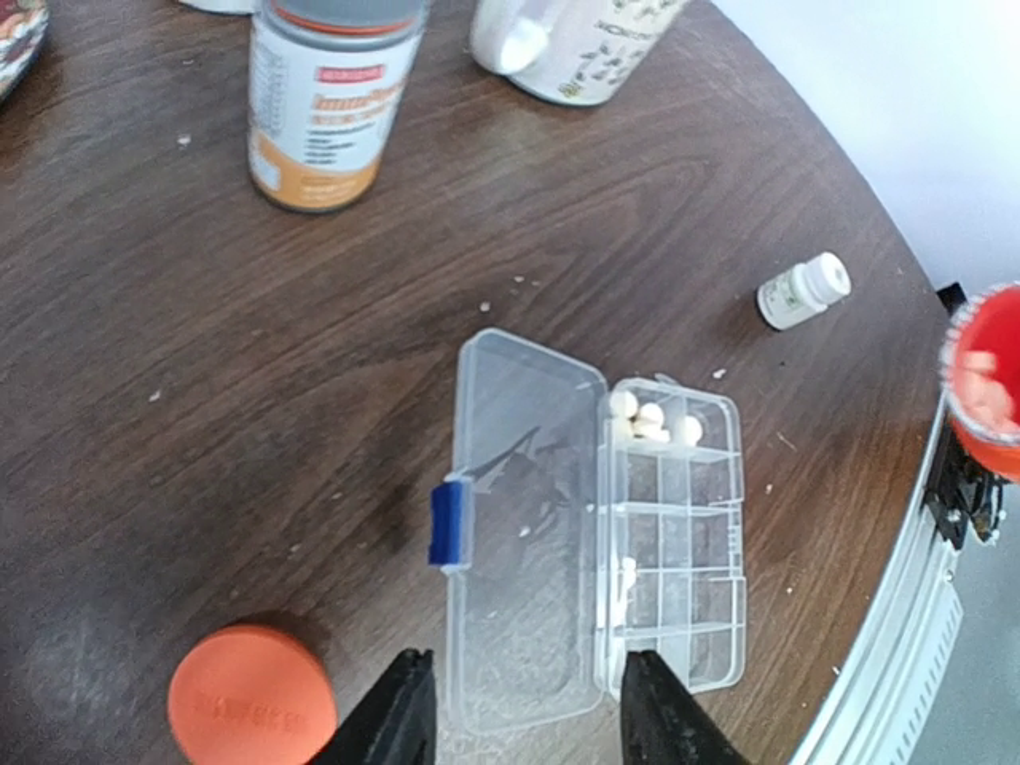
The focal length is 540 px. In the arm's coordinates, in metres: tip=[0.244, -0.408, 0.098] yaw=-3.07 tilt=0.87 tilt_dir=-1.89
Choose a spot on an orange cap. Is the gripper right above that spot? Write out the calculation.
Orange cap: at (249, 700)
Going straight down, the gripper lands at: (423, 636)
Gap right in the picture ≈ -0.057 m
Gap up in the picture ≈ -0.021 m
Picture right, in the arm's axes = (cos(yaw), sin(yaw)) = (cos(-3.07), sin(-3.07)) = (-0.997, -0.072)
Picture up, in the arm's axes = (-sin(yaw), cos(yaw)) = (0.072, -0.997)
Move = gap right · picture right + gap up · picture up = -0.057 · (-0.997, -0.072) + (-0.021) · (0.072, -0.997) = (0.055, 0.025) m
Target = tip + move = (0.244, -0.408) + (0.055, 0.025) = (0.299, -0.383) m
Distance to move = √(0.055² + 0.025²) = 0.060 m
Lined up (within 0.02 m)? 0.060 ≥ 0.02, so no
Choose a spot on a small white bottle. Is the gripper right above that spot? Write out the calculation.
Small white bottle: at (813, 286)
Going straight down, the gripper lands at: (423, 636)
Gap right in the picture ≈ 0.184 m
Gap up in the picture ≈ 0.164 m
Picture right, in the arm's axes = (cos(yaw), sin(yaw)) = (cos(-3.07), sin(-3.07)) = (-0.997, -0.072)
Picture up, in the arm's axes = (-sin(yaw), cos(yaw)) = (0.072, -0.997)
Move = gap right · picture right + gap up · picture up = 0.184 · (-0.997, -0.072) + 0.164 · (0.072, -0.997) = (-0.172, -0.177) m
Target = tip + move = (0.244, -0.408) + (-0.172, -0.177) = (0.072, -0.585) m
Distance to move = √((-0.172)² + (-0.177)²) = 0.247 m
Lined up (within 0.02 m)? 0.247 ≥ 0.02, so no
